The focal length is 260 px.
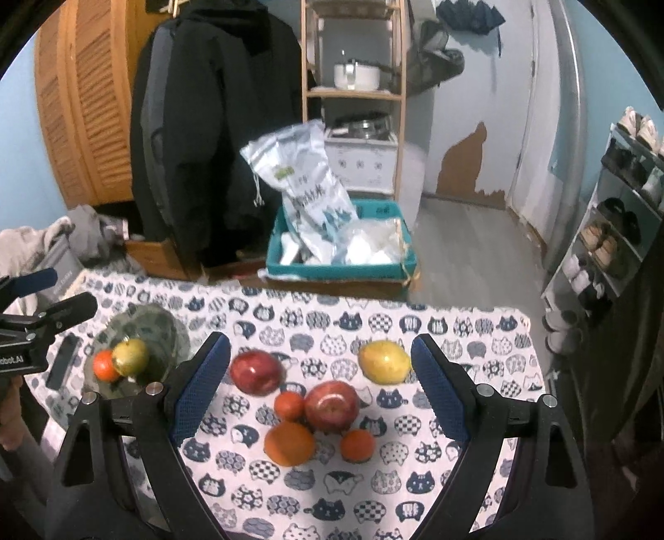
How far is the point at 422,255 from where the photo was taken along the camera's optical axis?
1135 mm

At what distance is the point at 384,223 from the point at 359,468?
458mm

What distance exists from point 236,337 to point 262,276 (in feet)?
0.738

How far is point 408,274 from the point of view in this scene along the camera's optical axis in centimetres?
56.8

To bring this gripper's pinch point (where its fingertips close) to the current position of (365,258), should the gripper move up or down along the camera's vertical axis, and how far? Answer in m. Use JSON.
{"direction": "up", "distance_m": 0.060}

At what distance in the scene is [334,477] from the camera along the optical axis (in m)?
0.249

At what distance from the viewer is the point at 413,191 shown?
3.547 feet

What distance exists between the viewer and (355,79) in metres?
0.592

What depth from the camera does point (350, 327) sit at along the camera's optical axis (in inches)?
16.64

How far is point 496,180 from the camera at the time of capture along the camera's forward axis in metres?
1.364

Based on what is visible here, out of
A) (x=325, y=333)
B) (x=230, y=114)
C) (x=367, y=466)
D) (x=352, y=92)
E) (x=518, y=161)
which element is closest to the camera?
(x=367, y=466)

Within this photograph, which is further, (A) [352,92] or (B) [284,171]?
(A) [352,92]

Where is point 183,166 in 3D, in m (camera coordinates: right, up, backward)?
(-0.330, 0.245, -0.518)

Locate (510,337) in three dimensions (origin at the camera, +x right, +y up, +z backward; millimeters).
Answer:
(345, -125, -362)

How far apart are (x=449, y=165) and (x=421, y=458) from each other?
5.256ft

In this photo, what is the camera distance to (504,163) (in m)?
1.271

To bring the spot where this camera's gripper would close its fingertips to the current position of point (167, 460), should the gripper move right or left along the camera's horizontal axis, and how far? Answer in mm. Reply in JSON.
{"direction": "left", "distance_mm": 41}

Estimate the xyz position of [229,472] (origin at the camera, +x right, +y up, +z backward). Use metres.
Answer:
(-0.121, -0.271, -0.244)

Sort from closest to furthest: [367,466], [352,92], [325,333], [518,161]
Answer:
[367,466] → [325,333] → [352,92] → [518,161]

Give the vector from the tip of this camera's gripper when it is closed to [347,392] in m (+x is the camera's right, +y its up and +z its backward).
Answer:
(0.033, -0.118, -0.165)

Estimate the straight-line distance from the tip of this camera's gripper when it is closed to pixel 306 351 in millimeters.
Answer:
288

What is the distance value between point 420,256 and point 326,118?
28.73 inches

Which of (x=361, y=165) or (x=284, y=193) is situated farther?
(x=361, y=165)

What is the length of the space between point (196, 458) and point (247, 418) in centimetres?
10.1

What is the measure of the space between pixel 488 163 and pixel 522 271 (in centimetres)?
75.5

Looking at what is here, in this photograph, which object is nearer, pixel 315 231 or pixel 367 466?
pixel 367 466

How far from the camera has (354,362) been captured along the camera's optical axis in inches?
15.13
